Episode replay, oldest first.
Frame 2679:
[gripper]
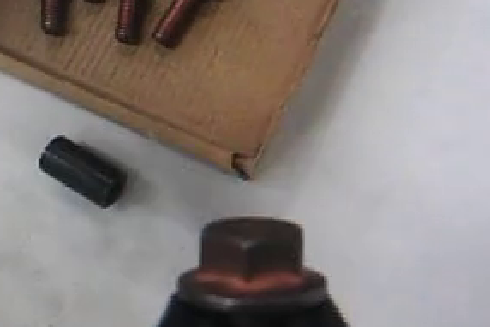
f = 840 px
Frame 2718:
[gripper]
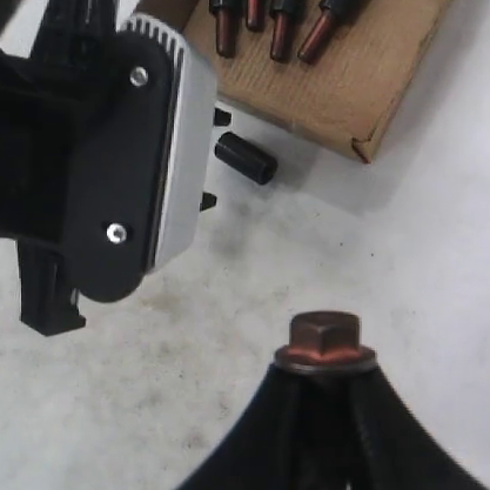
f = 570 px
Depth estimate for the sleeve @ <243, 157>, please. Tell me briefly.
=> Depth: 12.8 inches.
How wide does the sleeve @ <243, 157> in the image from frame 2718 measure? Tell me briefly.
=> The sleeve @ <243, 157> in the image from frame 2718: about 0.7 inches.
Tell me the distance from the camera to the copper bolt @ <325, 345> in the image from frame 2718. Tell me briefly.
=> I'd say 4.2 inches.
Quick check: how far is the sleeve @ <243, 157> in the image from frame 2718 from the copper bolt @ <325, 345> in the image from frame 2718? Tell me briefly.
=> Around 9.2 inches, point to point.
